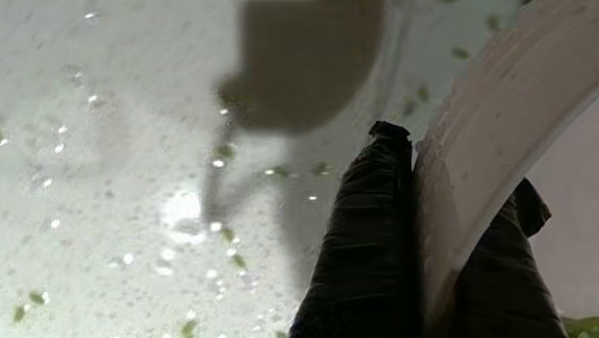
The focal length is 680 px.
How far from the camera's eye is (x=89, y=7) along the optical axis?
306 millimetres

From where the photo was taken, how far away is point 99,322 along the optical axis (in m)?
0.338

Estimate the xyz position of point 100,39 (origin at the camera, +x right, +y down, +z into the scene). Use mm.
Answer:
(-86, -57, 308)

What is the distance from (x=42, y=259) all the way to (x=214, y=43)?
131 mm

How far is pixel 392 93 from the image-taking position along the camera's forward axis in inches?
12.69

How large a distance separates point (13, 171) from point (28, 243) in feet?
0.116

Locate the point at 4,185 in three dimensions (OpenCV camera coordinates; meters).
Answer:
(-0.134, 0.008, 0.319)

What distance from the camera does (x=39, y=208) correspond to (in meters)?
0.324

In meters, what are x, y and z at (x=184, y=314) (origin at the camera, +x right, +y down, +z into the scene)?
(-0.057, 0.073, 0.343)

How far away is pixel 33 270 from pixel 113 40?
0.116 meters

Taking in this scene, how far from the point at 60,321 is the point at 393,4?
221 mm

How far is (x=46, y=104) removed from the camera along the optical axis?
12.19 inches

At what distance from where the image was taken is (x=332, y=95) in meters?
0.321

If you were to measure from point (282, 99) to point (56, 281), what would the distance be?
13.9cm

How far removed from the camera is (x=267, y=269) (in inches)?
13.45

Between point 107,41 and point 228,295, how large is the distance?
134 mm

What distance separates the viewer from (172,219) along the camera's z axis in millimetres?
331

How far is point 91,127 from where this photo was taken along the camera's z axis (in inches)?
12.34
